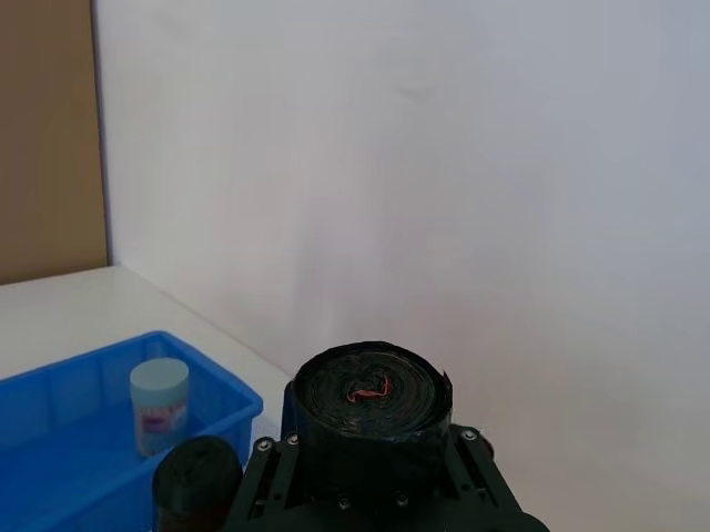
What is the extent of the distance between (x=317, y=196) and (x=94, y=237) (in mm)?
518

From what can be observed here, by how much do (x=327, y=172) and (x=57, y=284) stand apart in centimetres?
52.0

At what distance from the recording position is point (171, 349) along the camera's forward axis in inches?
18.45

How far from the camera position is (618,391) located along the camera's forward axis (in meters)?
0.32

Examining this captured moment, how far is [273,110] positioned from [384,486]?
0.45 metres

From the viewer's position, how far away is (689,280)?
28.1cm

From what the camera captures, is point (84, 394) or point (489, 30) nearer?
point (489, 30)

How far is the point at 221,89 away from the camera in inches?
20.79

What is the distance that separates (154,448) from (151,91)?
0.48 m

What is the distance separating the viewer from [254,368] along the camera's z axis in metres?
0.56

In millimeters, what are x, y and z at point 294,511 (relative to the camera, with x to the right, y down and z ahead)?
(-15, 64, 112)

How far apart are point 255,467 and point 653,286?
286 millimetres

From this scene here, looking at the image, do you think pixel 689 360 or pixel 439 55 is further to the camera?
pixel 439 55

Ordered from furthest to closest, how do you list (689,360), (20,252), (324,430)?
(20,252) → (689,360) → (324,430)

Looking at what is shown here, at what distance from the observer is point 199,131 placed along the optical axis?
57.1cm

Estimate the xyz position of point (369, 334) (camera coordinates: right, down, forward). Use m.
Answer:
(0.017, 0.071, 0.460)

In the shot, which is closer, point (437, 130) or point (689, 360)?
point (689, 360)

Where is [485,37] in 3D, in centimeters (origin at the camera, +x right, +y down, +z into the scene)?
(10.0, -17.5, 33.0)

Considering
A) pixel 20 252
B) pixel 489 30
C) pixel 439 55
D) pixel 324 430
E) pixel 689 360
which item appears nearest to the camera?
pixel 324 430

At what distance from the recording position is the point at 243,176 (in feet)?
1.75

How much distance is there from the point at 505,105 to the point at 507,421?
26.5 cm

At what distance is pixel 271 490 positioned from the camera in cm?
12.6

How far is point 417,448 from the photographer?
0.11 meters
